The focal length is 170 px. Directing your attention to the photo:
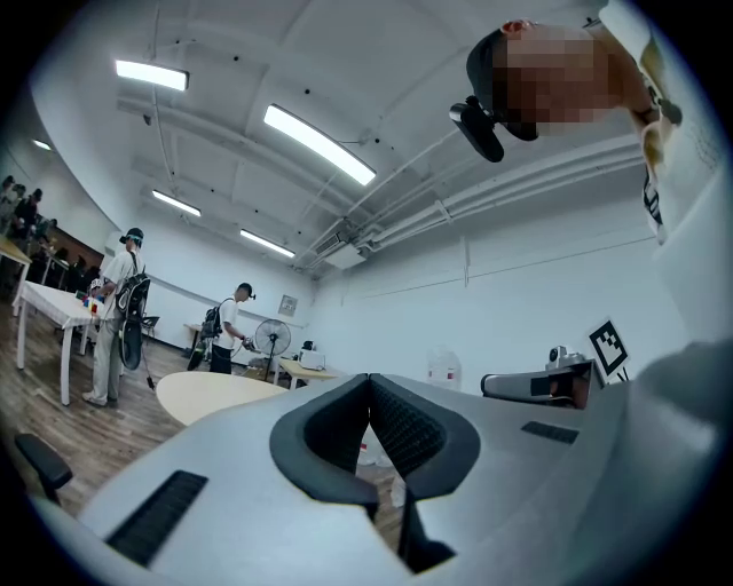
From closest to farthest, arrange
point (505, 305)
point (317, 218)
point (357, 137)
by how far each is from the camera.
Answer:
1. point (505, 305)
2. point (357, 137)
3. point (317, 218)

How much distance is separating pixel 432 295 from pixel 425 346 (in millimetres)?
729

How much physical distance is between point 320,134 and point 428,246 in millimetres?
2280

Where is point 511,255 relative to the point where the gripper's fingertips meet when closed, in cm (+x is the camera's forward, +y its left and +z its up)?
(159.8, -172.7, 44.6)

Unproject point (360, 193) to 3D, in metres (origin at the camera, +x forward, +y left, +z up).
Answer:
(3.128, 0.135, 1.849)

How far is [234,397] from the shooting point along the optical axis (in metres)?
0.855

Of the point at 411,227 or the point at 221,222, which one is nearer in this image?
the point at 411,227

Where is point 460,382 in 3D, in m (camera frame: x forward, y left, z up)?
(1.632, -1.035, -1.046)

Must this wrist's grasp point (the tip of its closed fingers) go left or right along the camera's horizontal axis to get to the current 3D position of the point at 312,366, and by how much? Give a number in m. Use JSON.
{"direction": "left", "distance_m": 0.943}

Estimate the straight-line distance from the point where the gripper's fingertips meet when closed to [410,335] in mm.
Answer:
2508

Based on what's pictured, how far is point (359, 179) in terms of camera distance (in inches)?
73.73

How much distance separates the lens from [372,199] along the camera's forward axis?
10.683ft

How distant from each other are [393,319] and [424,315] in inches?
23.52

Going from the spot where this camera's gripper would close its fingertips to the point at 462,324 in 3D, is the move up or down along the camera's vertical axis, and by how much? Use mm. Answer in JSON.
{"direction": "down", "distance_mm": 388}

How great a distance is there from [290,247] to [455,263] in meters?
4.530

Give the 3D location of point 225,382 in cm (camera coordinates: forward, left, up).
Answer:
(104.2, 112.9, -75.4)

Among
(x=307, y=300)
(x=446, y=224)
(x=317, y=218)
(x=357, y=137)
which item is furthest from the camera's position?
(x=307, y=300)

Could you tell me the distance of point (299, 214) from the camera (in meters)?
3.813

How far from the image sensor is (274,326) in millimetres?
4110

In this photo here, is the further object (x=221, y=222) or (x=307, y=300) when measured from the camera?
(x=307, y=300)

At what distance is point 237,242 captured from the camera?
4577 mm

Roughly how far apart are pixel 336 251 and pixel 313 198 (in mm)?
1260

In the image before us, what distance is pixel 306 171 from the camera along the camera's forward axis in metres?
2.622

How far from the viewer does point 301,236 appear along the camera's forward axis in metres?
4.512

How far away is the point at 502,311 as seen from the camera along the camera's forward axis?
1.607 metres

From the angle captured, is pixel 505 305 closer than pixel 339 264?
Yes

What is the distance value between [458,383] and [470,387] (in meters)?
0.155
